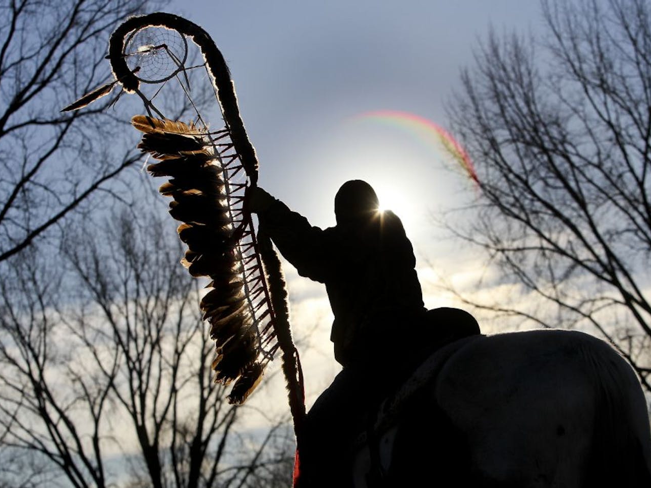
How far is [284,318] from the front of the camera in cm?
405

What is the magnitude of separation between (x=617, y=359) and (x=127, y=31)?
10.5 ft

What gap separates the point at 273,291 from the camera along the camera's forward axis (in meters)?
4.06

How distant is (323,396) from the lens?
357cm

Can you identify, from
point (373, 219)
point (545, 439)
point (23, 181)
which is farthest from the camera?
point (23, 181)

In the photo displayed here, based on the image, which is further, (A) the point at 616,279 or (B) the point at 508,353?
(A) the point at 616,279

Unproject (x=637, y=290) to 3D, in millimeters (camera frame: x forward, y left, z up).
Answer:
(14052, -5976, -893)

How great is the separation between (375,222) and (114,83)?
1.85 metres

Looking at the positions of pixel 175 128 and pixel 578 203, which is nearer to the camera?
pixel 175 128

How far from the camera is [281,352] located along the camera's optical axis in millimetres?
3994

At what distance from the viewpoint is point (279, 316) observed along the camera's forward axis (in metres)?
4.04

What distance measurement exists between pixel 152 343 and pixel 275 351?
15.1 meters

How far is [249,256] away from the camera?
4050 mm

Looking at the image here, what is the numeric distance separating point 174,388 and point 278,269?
15.2 meters

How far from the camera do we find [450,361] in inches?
115

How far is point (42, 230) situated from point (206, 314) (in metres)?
7.03

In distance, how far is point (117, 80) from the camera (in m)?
4.36

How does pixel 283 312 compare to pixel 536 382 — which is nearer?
pixel 536 382

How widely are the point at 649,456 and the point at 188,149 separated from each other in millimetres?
2612

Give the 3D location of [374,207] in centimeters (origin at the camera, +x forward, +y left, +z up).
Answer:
(374, -25, 19)

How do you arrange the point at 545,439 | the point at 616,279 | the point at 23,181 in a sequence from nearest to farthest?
the point at 545,439 < the point at 23,181 < the point at 616,279

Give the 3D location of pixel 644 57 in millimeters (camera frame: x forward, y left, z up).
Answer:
(13873, -6044, 3530)

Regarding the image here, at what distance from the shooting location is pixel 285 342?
13.0 ft
